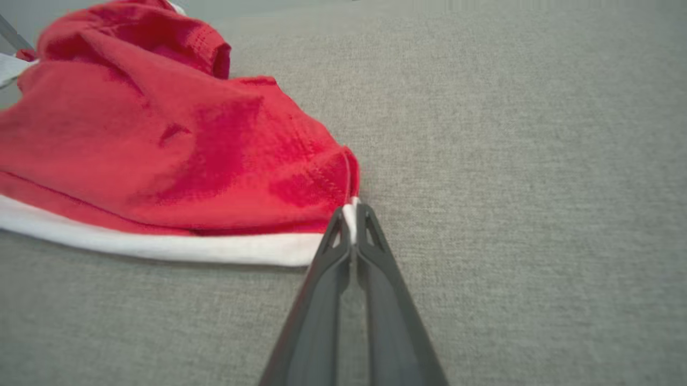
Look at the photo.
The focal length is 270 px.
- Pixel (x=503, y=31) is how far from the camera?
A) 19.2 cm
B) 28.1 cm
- A
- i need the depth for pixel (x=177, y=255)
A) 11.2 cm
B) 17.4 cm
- A
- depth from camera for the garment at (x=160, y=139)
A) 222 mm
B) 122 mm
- B
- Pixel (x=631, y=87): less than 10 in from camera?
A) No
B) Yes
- B
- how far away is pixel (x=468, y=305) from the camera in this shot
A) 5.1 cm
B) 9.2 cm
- B
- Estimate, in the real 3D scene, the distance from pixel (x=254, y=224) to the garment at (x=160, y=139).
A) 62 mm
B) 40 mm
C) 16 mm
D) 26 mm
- A
